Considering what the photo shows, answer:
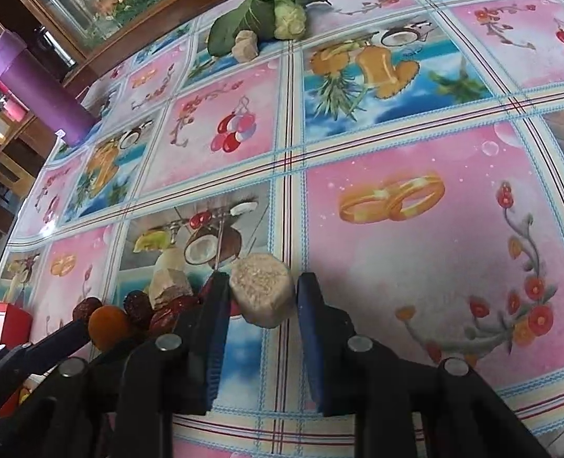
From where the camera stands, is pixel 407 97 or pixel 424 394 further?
pixel 407 97

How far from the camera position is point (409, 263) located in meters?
0.13

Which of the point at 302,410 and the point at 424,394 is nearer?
the point at 424,394

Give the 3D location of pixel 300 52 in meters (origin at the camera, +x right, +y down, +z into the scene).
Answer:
(0.019, -0.155, 0.255)

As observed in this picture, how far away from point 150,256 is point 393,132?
0.17 metres

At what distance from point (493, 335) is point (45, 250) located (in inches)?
15.61

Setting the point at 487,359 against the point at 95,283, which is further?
the point at 95,283

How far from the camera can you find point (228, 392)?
0.14 meters

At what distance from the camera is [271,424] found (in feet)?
0.40

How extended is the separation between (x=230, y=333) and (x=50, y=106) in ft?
1.44

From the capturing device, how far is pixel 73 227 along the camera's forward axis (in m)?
0.28

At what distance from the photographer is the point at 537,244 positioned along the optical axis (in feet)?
0.35

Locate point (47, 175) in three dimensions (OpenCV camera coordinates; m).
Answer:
(-0.371, -0.078, 0.408)

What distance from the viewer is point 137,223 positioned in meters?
0.23

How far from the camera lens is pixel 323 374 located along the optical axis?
75 mm

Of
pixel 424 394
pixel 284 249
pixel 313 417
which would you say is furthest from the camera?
pixel 284 249

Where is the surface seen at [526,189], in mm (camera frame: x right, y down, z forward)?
(116, -16, 119)

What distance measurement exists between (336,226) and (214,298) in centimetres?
7.6

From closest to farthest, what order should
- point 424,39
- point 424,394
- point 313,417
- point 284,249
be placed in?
point 424,394
point 313,417
point 284,249
point 424,39

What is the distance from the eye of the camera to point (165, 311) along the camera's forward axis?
0.522ft

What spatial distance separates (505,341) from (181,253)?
18.1 cm

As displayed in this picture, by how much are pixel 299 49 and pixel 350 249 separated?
0.20m

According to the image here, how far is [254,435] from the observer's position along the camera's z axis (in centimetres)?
12.2
